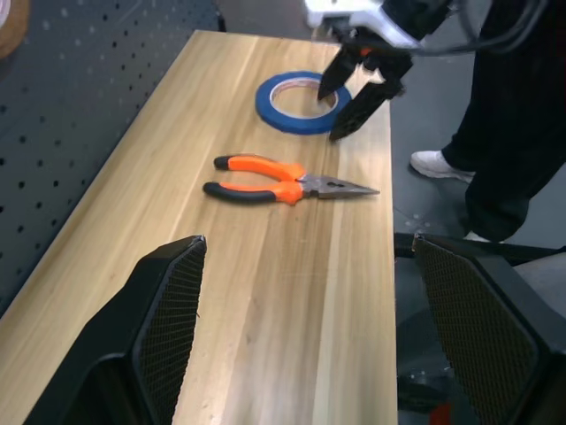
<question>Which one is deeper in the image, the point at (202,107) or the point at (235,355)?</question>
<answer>The point at (202,107) lies farther out.</answer>
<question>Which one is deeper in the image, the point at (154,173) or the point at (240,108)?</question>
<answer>The point at (240,108) lies farther out.</answer>
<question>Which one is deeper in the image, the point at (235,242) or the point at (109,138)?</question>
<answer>The point at (109,138) lies farther out.</answer>
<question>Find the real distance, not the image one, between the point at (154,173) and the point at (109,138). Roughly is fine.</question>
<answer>Roughly 61 millimetres.</answer>
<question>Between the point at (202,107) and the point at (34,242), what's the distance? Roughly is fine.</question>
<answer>About 227 millimetres.</answer>
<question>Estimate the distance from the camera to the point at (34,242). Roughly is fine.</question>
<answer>It's 274 millimetres away.</answer>
